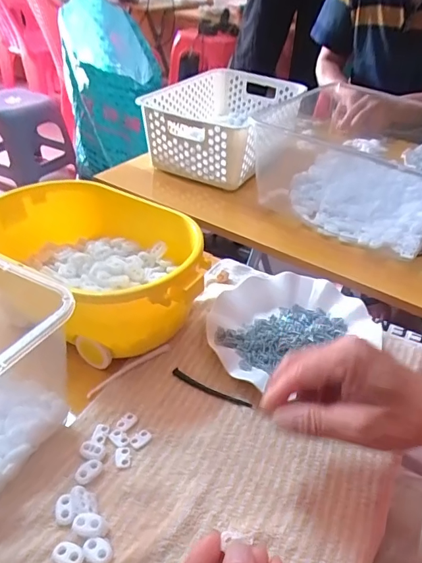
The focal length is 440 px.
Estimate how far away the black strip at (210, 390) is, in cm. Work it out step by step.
Edge pixels: (173, 369), (252, 408)
Actual span ≈ 8.5 cm
Apparent span = √((252 - 173)² + (408 - 369)²) = 88 px
Depth = focal length · actual span / apparent span = 440 · 8.5 / 88 = 42.5 cm
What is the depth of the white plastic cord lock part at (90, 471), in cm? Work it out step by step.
Edge pixels: (76, 482), (99, 460)
Actual span ≈ 2.6 cm
Apparent span = √((99 - 76)² + (482 - 460)²) = 32 px
Depth = focal length · actual span / apparent span = 440 · 2.6 / 32 = 35.8 cm
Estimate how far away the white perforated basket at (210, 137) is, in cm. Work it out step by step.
Edge pixels: (139, 97), (295, 97)
Actual span ≈ 29.2 cm
Apparent span = 295 - 139 = 156 px
Depth = focal length · actual span / apparent span = 440 · 29.2 / 156 = 82.4 cm
